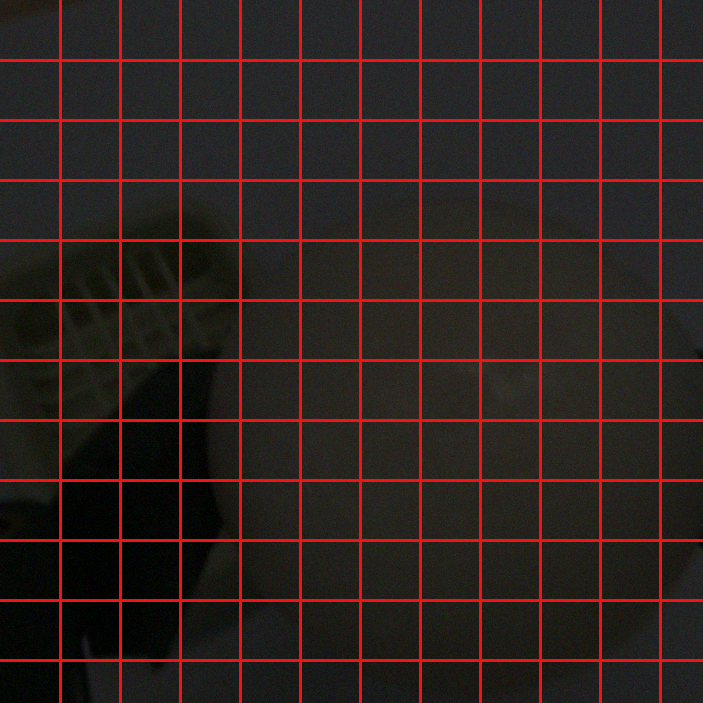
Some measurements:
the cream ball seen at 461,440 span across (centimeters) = 6.1
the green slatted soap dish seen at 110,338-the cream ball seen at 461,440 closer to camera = cream ball
